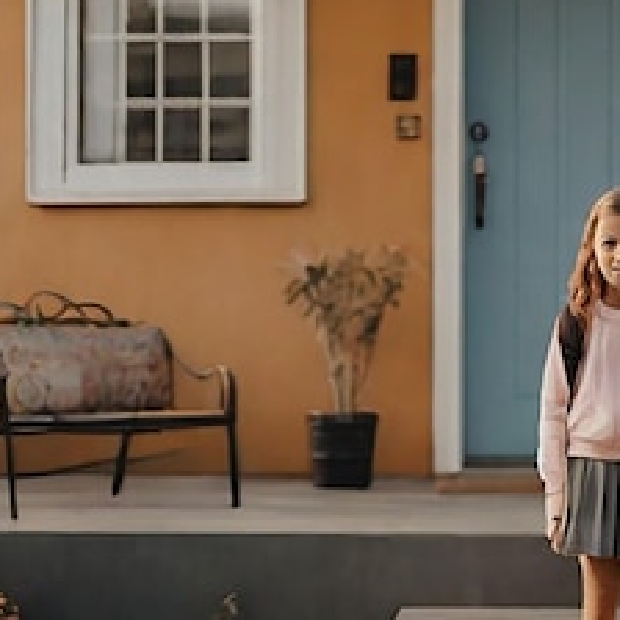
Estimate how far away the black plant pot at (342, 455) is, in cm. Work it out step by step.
Opposite edges: (343, 412), (343, 490)
True size ≈ 29.3 cm
Apparent size = 490 - 412 = 78 px
Focal length ≈ 2200 px
Depth = focal length × true size / apparent size = 2200 × 29.3 / 78 = 826.4 cm
